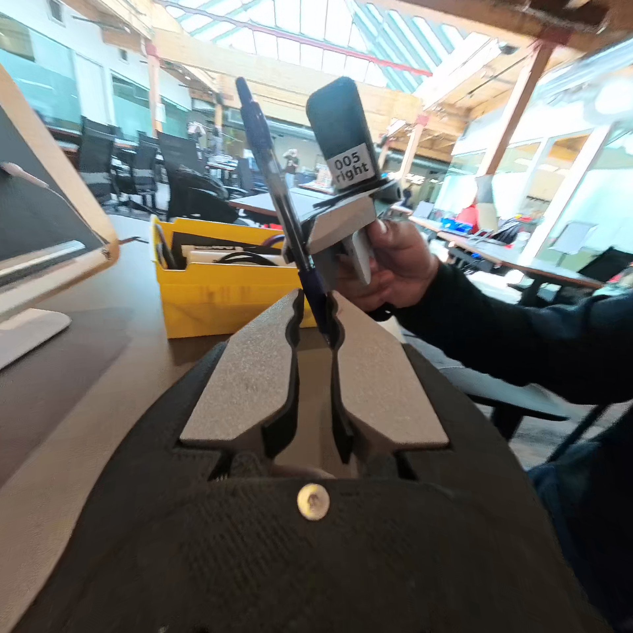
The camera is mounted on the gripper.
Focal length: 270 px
How far apart, point to point, are the yellow bin at (219,298) and the blue pen at (267,164)? 0.215 metres
Has the yellow bin at (219,298) got more than 0.2 metres of space between it and the camera? Return a boolean. true
Of the two, the spot at (43,6) and the spot at (558,485), which one is farther back? the spot at (43,6)
What distance separates the blue pen at (267,164) from the camera? 0.126 metres
